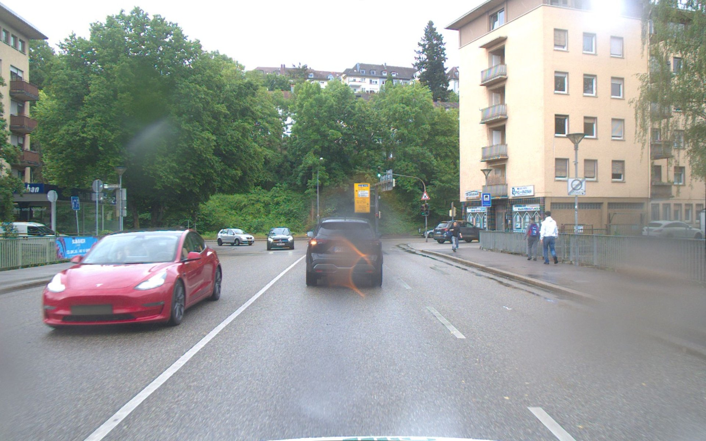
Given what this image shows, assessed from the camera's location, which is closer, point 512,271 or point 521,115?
point 512,271

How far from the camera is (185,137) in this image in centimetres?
3830

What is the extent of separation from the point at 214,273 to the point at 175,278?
2.15 meters

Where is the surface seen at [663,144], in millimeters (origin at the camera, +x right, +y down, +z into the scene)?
(18926, -4270, 36821)

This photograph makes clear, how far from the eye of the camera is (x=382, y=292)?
1290 centimetres

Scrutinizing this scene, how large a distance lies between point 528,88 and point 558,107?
8.59 feet

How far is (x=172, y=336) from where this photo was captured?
7.87 m

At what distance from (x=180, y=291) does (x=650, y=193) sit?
4267cm

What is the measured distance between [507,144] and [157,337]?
3980cm

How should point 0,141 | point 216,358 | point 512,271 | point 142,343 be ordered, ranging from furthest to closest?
point 0,141, point 512,271, point 142,343, point 216,358

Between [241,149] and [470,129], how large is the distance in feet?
62.8

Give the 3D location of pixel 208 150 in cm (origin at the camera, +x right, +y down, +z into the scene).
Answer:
(-978, -413, 3861)

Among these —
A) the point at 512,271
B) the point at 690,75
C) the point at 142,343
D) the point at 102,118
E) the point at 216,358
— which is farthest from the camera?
the point at 102,118

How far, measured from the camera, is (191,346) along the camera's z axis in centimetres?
719

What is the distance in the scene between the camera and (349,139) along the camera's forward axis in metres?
78.5

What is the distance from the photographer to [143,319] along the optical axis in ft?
28.5

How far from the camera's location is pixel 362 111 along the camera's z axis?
7837 cm

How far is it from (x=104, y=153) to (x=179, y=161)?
4543 mm

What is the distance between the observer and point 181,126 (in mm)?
39786

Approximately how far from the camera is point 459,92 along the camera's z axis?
50.8 meters

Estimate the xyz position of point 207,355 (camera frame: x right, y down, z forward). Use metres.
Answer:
(-1.69, 1.48, 6.64)

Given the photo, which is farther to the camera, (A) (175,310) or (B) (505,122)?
(B) (505,122)
